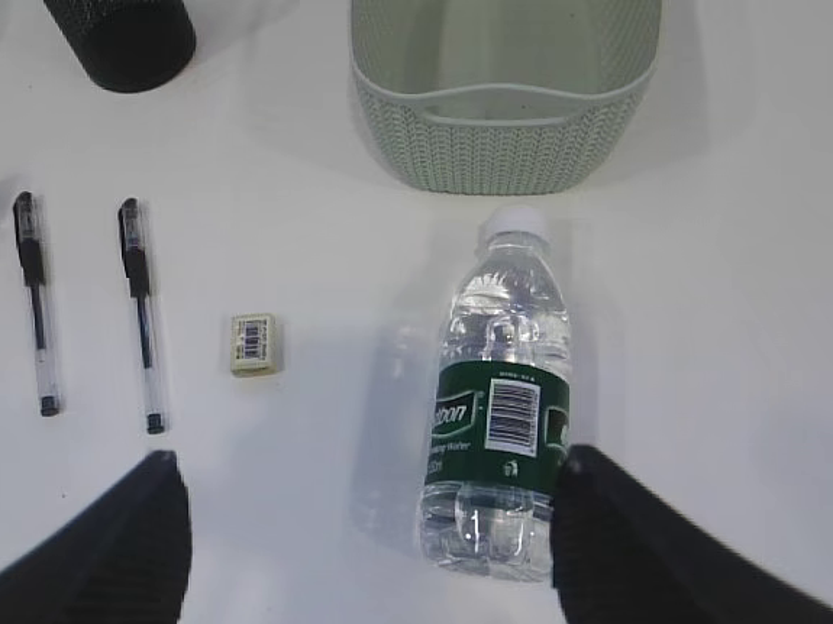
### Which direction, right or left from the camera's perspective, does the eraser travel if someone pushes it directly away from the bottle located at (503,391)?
Left.

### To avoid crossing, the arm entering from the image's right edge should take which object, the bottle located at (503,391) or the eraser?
The bottle.

